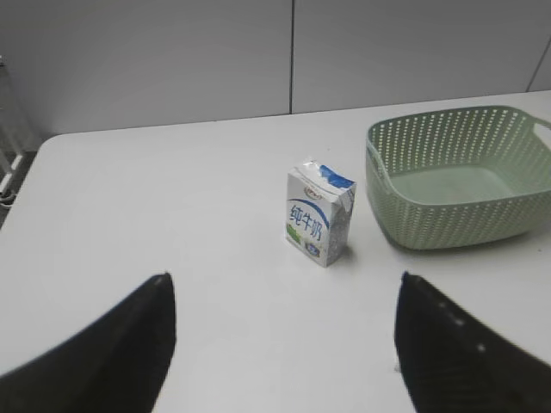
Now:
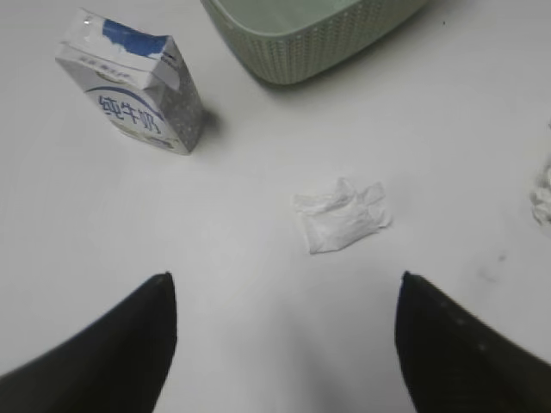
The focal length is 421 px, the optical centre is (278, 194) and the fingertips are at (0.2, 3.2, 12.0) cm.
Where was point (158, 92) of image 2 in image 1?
[336, 209]
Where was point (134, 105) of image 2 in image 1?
[313, 216]
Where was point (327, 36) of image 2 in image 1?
[450, 219]
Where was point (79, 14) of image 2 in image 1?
[309, 158]
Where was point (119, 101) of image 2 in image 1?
[304, 212]
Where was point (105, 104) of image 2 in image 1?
[294, 212]
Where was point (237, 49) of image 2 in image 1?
[384, 211]
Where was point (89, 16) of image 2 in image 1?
[313, 160]
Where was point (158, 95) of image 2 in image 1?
[335, 211]
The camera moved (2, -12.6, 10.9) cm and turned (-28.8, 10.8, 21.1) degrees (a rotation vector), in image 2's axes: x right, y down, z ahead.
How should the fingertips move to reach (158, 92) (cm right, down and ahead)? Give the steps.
In image 1: (336, 209)
Lens distortion: small
With the camera's turn undone = (336, 209) rotated by (28.8, -10.8, -21.1) degrees = (218, -23)
Shift in y = -23 - 92 = -115 px
Pixels from centre = -23 - 194 = -217 px
Depth = (focal length * move down - pixels from centre * move ahead) / shift = (421 * (-12.6) - (-217) * 10.9) / (-115) = (-5304.6 - (-2365.3)) / (-115) = -2939.3 / (-115) = 25.6 cm
Right of the camera = (x - centre x) * depth / focal length = (158 - 278) * 25.6 / 421 = -7.3 cm
Down from the camera = (y - centre y) * depth / focal length = (92 - 194) * 25.6 / 421 = -6.2 cm
From the fingertips = (right, down, depth) - fingertips = (-7.3, -6.2, 25.6) - (0.2, 3.2, 12.0) = (-7.5, -9.4, 13.6) cm
Between the fingers? no
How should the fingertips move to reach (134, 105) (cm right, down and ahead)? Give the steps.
In image 1: (313, 216)
Lens distortion: small
With the camera's turn undone = (313, 216) rotated by (28.8, -10.8, -21.1) degrees = (197, -6)
Shift in y = -6 - 105 = -111 px
Pixels from centre = -6 - 194 = -200 px
Depth = (focal length * move down - pixels from centre * move ahead) / shift = (421 * (-12.6) - (-200) * 10.9) / (-111) = (-5304.6 - (-2180)) / (-111) = -3124.6 / (-111) = 28.1 cm
Right of the camera = (x - centre x) * depth / focal length = (134 - 278) * 28.1 / 421 = -9.6 cm
Down from the camera = (y - centre y) * depth / focal length = (105 - 194) * 28.1 / 421 = -5.9 cm
From the fingertips = (right, down, depth) - fingertips = (-9.6, -5.9, 28.1) - (0.2, 3.2, 12.0) = (-9.8, -9.1, 16.1) cm
Between the fingers? no
